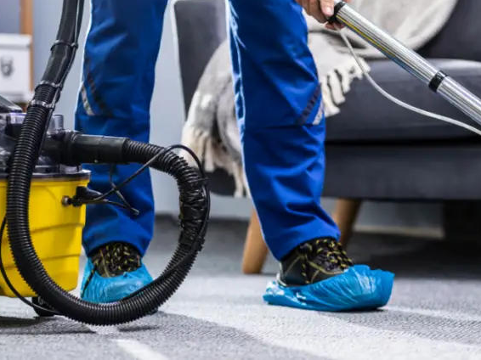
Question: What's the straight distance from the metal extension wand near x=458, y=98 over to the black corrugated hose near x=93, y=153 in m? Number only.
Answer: 0.75

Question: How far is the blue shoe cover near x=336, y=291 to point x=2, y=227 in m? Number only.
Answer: 0.75

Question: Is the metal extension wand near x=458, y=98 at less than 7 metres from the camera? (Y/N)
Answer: Y

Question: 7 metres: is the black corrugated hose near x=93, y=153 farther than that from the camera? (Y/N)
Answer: N

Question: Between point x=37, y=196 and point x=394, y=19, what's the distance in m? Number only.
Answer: 2.05

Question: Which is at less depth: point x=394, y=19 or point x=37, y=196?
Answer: point x=37, y=196

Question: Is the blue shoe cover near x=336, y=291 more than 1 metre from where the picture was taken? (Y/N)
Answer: Y

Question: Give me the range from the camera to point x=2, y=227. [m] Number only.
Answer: 2.82

